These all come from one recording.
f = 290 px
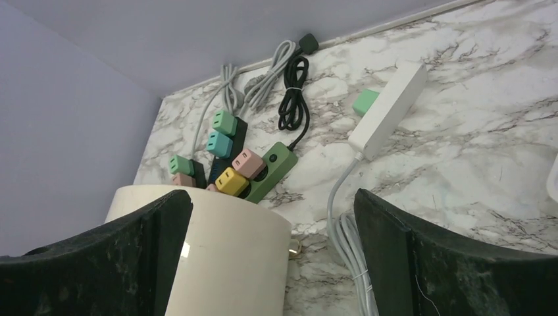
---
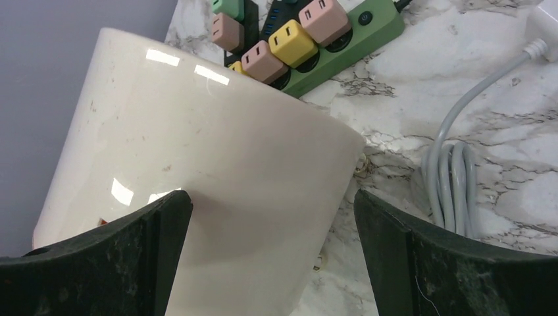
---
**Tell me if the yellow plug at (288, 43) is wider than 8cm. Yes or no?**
No.

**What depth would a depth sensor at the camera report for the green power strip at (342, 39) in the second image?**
32.3cm.

